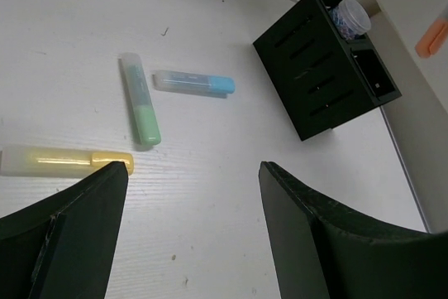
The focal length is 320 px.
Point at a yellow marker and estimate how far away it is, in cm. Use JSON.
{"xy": [21, 160], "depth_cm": 28.2}
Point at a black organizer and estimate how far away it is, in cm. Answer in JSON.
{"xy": [330, 78], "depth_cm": 46.5}
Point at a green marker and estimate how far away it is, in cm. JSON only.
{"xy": [131, 63], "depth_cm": 38.4}
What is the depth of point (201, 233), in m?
0.358
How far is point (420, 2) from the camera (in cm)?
72.4
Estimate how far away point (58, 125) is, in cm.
31.7
